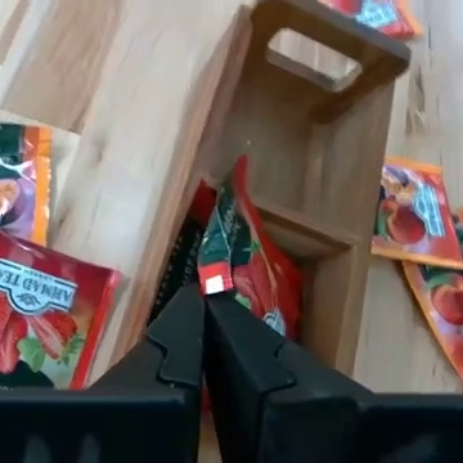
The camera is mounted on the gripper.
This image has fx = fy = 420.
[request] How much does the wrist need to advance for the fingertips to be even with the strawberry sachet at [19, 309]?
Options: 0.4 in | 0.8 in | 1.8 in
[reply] 1.8 in
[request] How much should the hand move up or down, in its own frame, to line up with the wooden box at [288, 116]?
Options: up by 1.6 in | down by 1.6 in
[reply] up by 1.6 in
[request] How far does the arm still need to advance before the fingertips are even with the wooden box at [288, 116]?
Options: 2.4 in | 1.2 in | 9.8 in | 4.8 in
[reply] 4.8 in
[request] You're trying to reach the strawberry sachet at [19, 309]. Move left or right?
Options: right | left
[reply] left
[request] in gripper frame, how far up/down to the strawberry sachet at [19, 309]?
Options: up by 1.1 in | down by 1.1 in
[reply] down by 1.1 in
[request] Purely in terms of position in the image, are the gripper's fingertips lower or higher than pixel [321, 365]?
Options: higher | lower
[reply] higher
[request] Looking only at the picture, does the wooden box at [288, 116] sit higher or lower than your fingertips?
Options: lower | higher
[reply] higher
